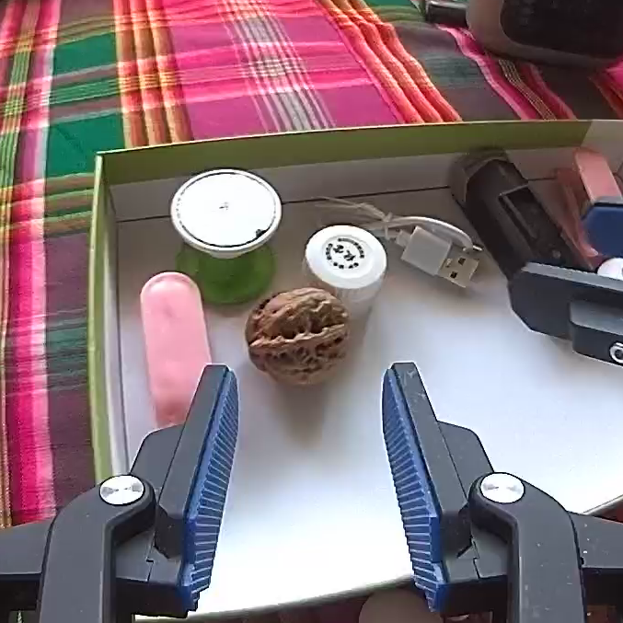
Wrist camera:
How wide is the walnut located at (299, 332), for grasping purposes? I need it in inches. Round it.
Around 1 inch
Report the depth value at the walnut located at (299, 332). I need it in inches. Round it.
Around 6 inches
Say the depth of the pink clip located at (172, 336). I need it in inches. Round it.
Around 6 inches
